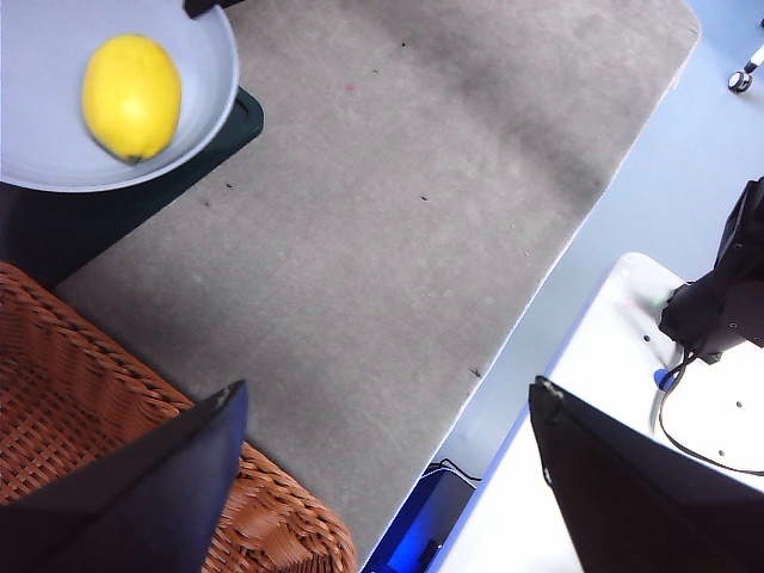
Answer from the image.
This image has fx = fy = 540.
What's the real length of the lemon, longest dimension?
0.093 m
